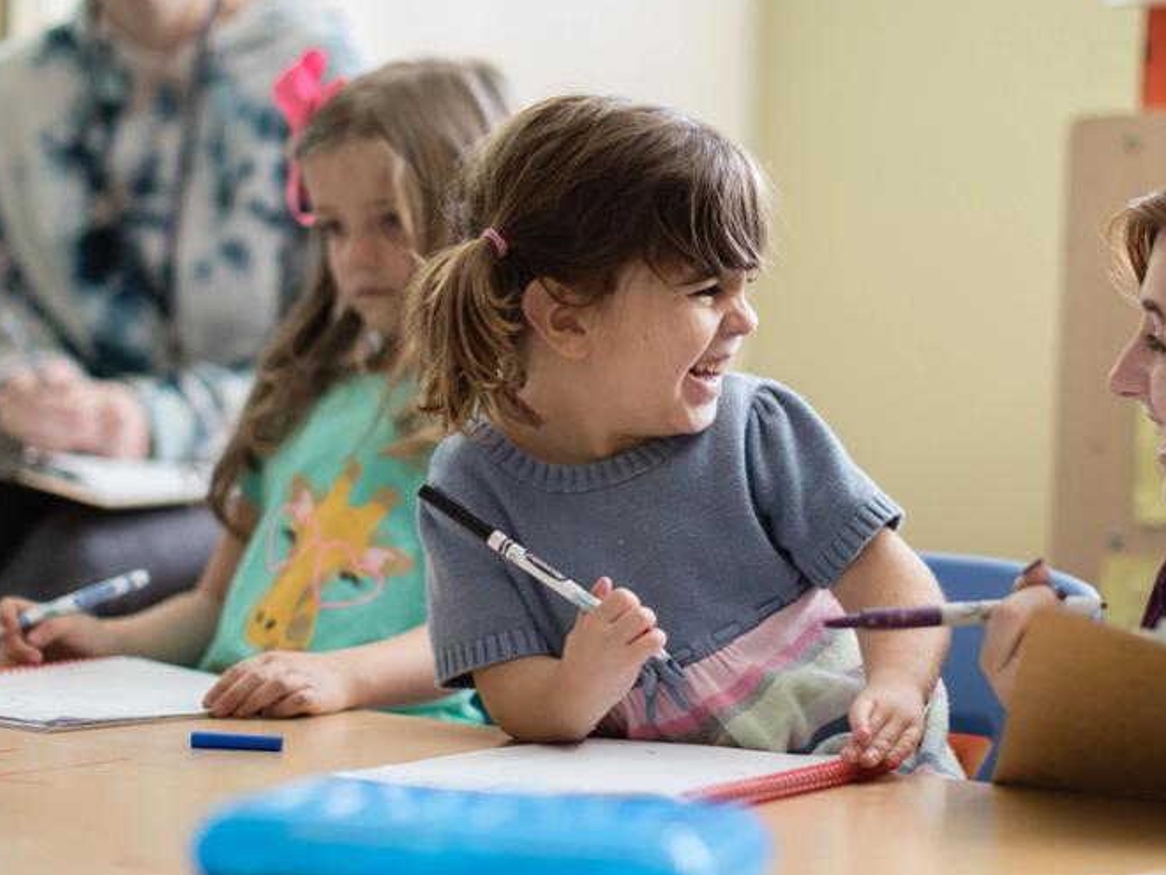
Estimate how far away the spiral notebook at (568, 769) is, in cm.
111.0
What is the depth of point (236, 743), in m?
1.227
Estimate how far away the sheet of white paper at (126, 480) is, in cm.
235.2
